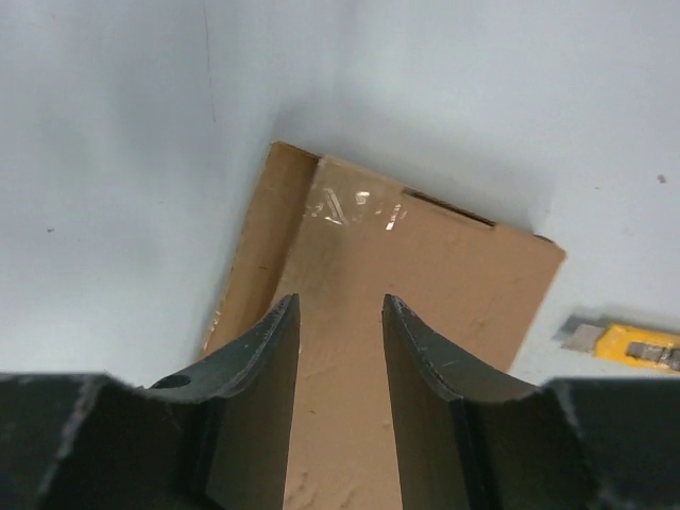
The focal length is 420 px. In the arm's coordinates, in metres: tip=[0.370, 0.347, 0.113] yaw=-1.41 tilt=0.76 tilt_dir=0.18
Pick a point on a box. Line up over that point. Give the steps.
Box: pixel (336, 234)
Going straight down, the gripper lands at: (342, 271)
Error right in the image ~ -0.003 m
Error up in the image ~ 0.019 m
Image right, in the arm's axes = (cos(yaw), sin(yaw)) = (cos(-1.41), sin(-1.41)) = (0.160, -0.987)
Image up, in the arm's axes = (-sin(yaw), cos(yaw)) = (0.987, 0.160)
Move = error right * image right + error up * image up = -0.003 * (0.160, -0.987) + 0.019 * (0.987, 0.160) = (0.018, 0.006) m
Target = tip + move = (0.370, 0.347) + (0.018, 0.006) = (0.388, 0.353) m
Length of the move = sqrt(0.018**2 + 0.006**2) = 0.019 m
Lined up already (within 0.02 m)? 0.019 < 0.02, so yes
